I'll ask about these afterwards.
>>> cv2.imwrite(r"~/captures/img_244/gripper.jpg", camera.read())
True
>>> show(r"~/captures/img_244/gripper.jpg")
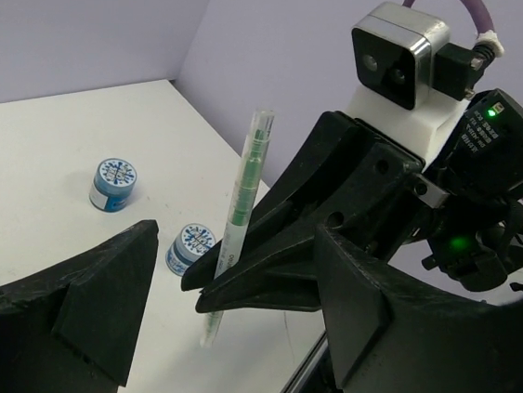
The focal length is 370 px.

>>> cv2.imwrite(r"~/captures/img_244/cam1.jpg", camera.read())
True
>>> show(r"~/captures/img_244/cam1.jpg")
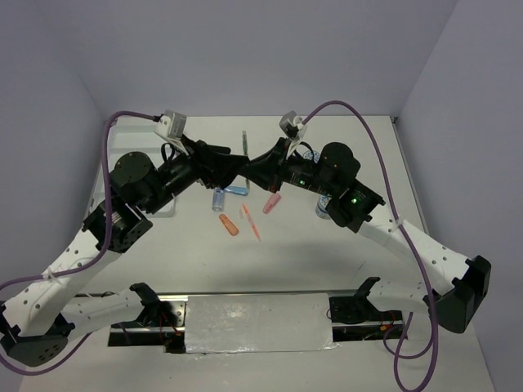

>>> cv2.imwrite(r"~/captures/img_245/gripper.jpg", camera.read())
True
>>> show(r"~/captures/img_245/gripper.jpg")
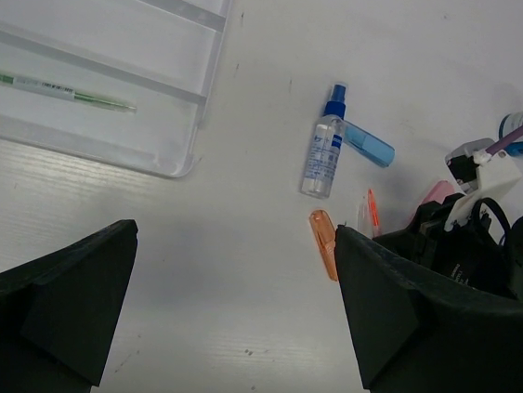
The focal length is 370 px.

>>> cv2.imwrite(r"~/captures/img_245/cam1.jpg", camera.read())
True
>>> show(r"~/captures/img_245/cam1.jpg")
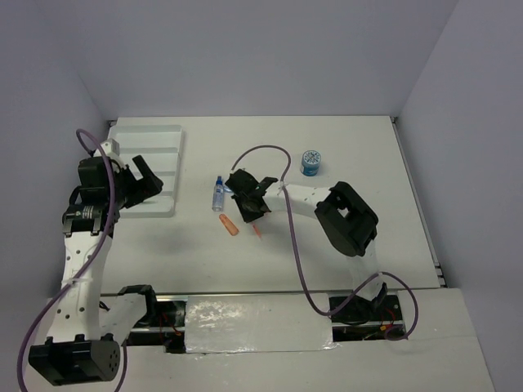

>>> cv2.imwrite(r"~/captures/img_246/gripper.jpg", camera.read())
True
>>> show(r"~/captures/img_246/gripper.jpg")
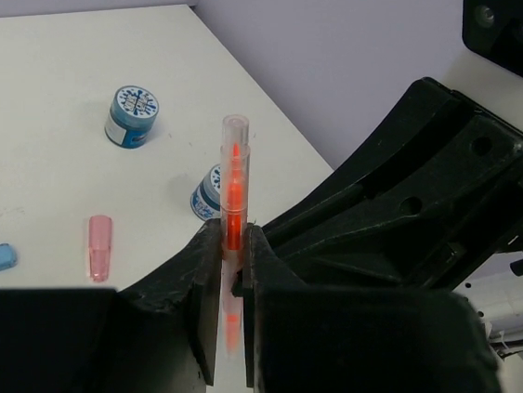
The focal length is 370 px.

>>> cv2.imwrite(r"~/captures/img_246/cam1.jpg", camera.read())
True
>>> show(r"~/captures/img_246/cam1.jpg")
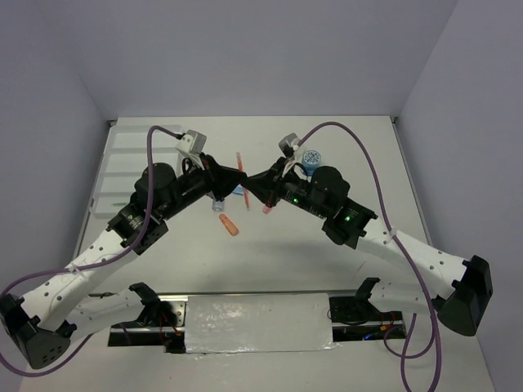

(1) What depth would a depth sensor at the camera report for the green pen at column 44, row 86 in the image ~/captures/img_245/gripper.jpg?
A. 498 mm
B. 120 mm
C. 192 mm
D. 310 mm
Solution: D
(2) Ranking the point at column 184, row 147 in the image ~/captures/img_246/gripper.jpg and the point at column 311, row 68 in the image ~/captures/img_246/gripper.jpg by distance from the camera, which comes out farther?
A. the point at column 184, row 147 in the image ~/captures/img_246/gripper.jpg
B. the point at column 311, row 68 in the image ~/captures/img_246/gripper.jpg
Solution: B
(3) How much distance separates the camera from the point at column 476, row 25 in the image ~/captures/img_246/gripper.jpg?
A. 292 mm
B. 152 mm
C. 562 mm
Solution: B
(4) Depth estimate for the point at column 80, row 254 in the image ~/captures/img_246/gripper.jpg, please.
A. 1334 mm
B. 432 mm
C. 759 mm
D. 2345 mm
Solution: B
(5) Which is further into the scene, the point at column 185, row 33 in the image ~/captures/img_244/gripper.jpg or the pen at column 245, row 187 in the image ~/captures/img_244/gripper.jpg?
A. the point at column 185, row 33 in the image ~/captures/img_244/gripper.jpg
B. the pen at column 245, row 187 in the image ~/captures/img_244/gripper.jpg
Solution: A
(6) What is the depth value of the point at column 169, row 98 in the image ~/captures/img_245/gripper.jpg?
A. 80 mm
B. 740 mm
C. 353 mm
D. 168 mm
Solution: C
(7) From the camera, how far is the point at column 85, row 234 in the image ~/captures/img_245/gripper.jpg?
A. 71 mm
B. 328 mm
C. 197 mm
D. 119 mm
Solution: B
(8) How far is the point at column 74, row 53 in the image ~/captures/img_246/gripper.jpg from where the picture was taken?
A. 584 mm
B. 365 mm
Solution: A
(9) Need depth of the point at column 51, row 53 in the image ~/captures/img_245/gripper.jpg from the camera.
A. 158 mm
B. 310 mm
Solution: B
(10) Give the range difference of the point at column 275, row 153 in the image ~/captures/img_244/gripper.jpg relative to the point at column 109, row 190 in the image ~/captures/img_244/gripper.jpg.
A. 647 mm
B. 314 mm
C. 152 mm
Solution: B
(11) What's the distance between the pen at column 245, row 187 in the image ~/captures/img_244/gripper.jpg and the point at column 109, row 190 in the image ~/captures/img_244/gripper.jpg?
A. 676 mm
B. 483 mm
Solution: B
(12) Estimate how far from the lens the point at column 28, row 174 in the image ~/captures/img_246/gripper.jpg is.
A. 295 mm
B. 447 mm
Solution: B
